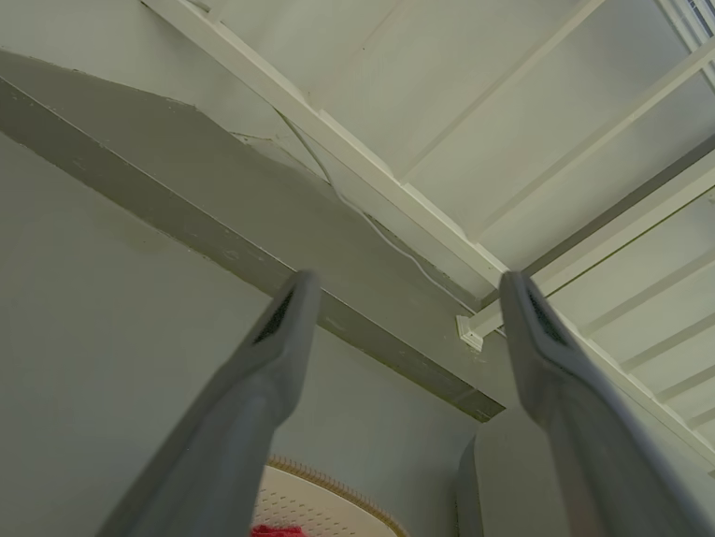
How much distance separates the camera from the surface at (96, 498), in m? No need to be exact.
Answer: 0.47
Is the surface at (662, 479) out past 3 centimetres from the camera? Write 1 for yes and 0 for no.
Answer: 1
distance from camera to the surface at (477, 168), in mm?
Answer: 1049
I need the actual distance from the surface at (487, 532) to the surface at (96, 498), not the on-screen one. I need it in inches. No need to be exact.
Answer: 20
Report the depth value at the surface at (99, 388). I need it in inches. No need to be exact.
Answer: 21
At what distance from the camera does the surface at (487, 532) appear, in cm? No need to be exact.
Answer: 64
